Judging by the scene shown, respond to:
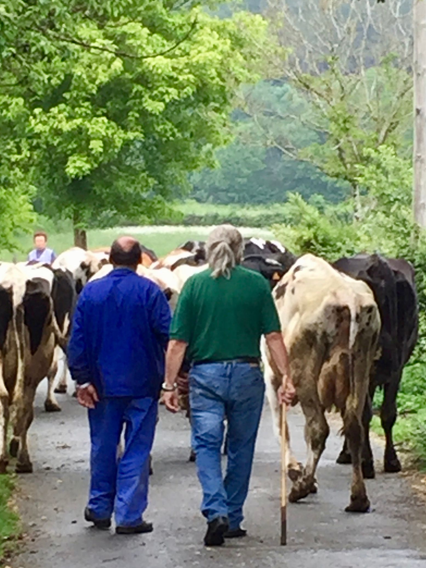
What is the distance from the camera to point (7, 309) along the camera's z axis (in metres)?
14.5

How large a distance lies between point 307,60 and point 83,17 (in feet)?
96.6

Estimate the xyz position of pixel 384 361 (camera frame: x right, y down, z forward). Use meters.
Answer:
(1.53, 0.69, 14.22)

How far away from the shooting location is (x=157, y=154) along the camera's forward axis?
42.9 meters

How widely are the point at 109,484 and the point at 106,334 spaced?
1.11 metres

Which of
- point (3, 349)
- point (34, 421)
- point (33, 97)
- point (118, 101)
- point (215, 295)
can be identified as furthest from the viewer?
point (118, 101)

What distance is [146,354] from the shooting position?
11585mm

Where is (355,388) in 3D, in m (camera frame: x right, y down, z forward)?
(1.12, 0.83, 12.53)

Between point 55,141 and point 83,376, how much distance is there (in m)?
27.8

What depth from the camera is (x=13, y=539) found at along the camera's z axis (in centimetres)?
1124

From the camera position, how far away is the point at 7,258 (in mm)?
55187

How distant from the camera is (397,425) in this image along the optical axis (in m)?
17.2

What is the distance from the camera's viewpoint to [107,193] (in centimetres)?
4174

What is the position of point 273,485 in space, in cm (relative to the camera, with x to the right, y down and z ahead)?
(51, 173, 1359)

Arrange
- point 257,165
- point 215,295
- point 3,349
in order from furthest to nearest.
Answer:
point 257,165 → point 3,349 → point 215,295

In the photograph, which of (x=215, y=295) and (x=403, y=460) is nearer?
(x=215, y=295)

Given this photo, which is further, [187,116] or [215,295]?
[187,116]

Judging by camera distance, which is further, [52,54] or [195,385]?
[52,54]

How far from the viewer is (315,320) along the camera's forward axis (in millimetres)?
12440

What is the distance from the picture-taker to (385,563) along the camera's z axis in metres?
10.1

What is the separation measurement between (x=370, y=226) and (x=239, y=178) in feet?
155

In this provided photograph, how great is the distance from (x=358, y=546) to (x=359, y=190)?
34.6 metres

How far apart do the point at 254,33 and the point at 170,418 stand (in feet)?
92.1
